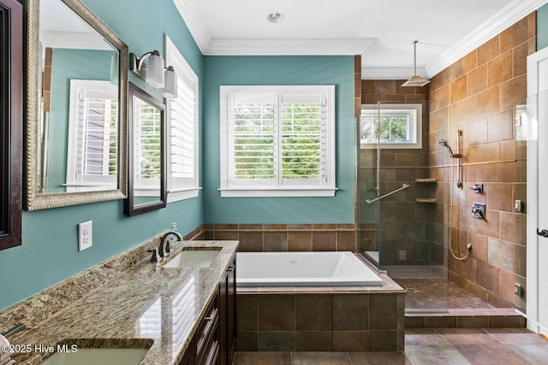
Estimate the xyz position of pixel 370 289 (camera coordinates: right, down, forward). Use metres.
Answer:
(0.72, 0.80, 2.49)

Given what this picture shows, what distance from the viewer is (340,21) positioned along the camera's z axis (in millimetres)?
3141

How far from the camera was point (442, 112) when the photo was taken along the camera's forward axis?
3127 millimetres

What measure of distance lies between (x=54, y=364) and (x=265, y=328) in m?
1.79

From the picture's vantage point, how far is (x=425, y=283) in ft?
10.7

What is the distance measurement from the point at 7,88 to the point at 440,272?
350cm

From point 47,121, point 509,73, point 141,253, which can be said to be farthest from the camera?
point 509,73

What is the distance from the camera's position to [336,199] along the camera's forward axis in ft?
11.8

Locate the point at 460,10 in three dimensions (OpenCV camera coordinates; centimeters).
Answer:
(166, -153, 295)

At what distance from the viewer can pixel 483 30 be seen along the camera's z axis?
3.27 m

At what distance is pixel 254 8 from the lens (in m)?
2.87

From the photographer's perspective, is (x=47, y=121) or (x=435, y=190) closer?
(x=47, y=121)

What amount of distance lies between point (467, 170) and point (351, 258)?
1.60m

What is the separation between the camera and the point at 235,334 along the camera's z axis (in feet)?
7.52

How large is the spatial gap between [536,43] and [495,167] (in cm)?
110

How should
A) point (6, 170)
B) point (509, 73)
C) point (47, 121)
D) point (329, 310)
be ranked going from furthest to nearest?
point (509, 73)
point (329, 310)
point (47, 121)
point (6, 170)

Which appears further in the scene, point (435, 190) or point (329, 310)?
point (435, 190)

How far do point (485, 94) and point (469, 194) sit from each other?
103 centimetres

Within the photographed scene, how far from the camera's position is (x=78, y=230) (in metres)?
1.30

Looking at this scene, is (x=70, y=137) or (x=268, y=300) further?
(x=268, y=300)

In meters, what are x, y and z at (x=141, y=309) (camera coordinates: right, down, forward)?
(-0.46, 0.44, 1.15)

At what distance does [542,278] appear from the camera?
2613mm

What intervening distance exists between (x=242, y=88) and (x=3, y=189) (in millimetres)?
2899
